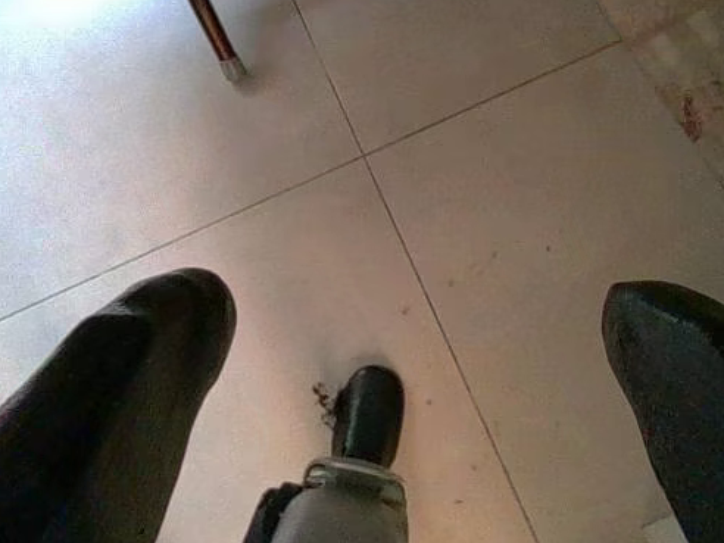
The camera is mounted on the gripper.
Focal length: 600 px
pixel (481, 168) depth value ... 67.5 centimeters.
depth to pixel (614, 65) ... 67.7 centimeters.
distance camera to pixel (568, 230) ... 66.5 centimeters.
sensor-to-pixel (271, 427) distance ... 68.0 centimeters.
